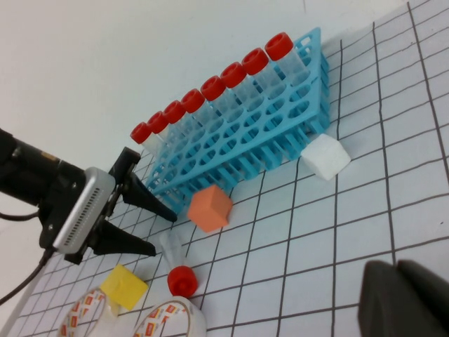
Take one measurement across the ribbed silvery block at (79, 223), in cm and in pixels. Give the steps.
Actual size ≈ 8.6 cm
Edges: (66, 253), (103, 170)
Size in the image = √((103 - 66)² + (253 - 170)²) = 91 px
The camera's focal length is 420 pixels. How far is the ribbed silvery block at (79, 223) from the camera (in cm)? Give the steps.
Depth = focal length · actual size / size in the image = 420 · 8.6 / 91 = 39.7 cm
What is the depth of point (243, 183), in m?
0.52
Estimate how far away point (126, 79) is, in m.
0.73
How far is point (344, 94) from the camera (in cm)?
50.9
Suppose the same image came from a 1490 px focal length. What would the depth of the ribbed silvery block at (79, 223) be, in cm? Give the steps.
Depth = focal length · actual size / size in the image = 1490 · 8.6 / 91 = 140.8 cm
